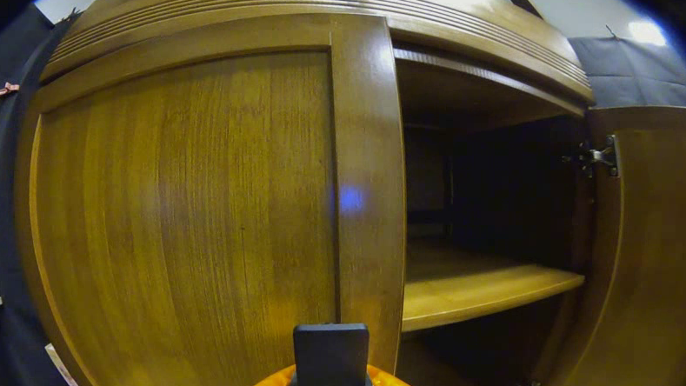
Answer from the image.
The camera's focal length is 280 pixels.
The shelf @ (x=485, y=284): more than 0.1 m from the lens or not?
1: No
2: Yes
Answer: 2: Yes
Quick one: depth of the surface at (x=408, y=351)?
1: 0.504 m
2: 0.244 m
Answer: 1: 0.504 m
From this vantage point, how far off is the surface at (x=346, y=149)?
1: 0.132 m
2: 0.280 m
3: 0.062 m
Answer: 1: 0.132 m
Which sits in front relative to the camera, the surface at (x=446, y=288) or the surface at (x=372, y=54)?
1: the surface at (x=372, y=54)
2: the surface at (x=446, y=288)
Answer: 1: the surface at (x=372, y=54)
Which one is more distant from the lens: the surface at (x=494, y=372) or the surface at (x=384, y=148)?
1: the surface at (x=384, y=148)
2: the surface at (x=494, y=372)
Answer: 2: the surface at (x=494, y=372)
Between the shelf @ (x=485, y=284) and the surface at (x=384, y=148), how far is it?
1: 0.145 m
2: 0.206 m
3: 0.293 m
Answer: 2: 0.206 m
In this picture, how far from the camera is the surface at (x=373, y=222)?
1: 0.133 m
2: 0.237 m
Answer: 1: 0.133 m
